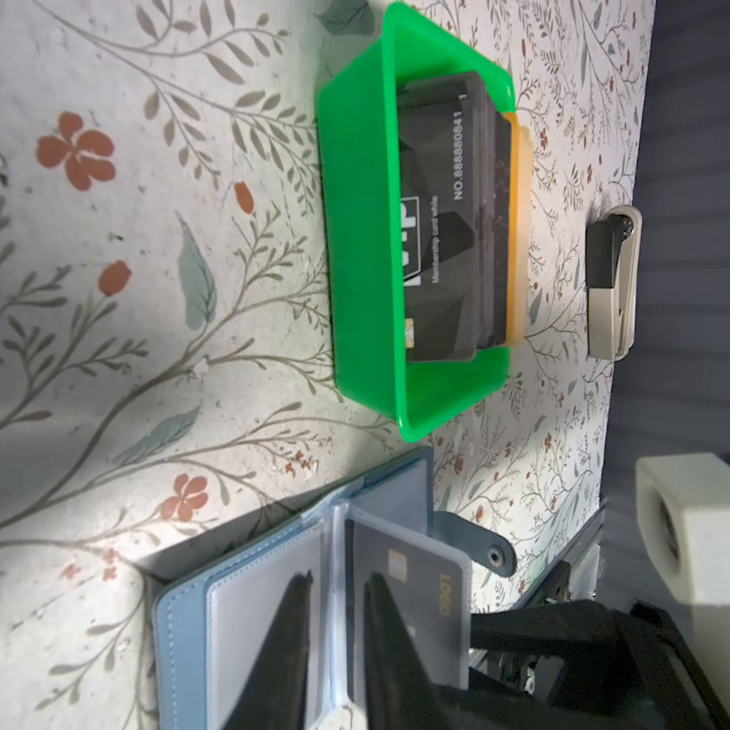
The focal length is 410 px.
Input: I'm teleoperating. How do I nudge the gripper in its own frame to get to the green tray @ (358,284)? Tell me briefly.
Output: Roughly 0.010 metres right, 0.045 metres up and 0.086 metres forward.
Input: How far left or right should I steer the arm to line up with the grey card? Tell me briefly.
Output: Roughly 0.033 metres right for the grey card.
Input: Are my finger tips less than 0.3 metres off from the credit cards? (Y/N)
Output: Y
